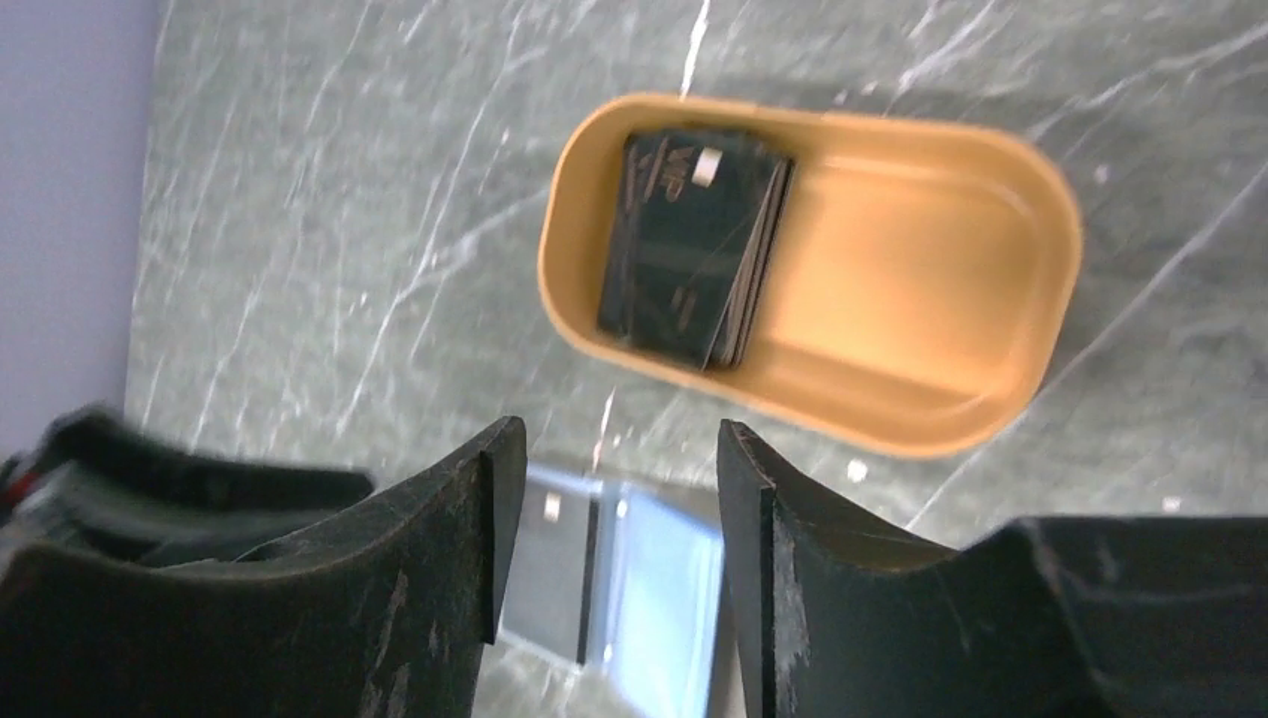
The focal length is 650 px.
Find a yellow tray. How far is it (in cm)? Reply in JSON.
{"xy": [926, 255], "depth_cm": 23.6}
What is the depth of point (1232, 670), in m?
0.030
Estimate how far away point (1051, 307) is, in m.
0.203
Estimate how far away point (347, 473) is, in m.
0.321
